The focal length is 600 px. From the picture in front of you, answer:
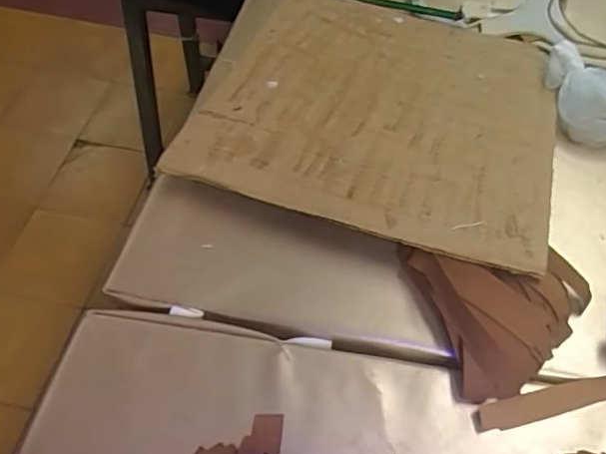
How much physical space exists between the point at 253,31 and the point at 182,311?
28.9 cm

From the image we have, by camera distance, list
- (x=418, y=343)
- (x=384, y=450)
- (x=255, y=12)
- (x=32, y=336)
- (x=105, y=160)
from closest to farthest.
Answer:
(x=384, y=450), (x=418, y=343), (x=255, y=12), (x=32, y=336), (x=105, y=160)

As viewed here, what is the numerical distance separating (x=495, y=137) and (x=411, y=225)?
123 mm

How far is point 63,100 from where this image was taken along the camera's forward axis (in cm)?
140.8

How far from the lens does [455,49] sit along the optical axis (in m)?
0.567

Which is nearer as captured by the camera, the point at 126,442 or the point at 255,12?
the point at 126,442

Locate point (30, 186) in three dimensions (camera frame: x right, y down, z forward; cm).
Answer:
(-57.1, -9.0, 137.7)

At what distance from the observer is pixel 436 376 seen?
40.9 centimetres

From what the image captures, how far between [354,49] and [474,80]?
0.392ft

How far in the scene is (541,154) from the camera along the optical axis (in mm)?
478

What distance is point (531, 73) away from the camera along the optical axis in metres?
0.535

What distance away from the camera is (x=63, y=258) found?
4.134 ft

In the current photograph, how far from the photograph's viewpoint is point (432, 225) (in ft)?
1.454

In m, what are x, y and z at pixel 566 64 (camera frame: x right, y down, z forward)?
(0.242, -0.149, 0.515)

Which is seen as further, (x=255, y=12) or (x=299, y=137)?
(x=255, y=12)

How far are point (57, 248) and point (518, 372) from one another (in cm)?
107.9

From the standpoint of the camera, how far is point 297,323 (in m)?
0.445

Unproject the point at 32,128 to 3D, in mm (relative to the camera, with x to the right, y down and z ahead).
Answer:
(-580, -219, 1403)

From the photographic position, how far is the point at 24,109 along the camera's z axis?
1.414 metres

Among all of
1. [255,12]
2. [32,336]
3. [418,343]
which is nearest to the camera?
[418,343]

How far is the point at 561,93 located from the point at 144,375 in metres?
0.415

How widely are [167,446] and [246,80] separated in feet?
1.014
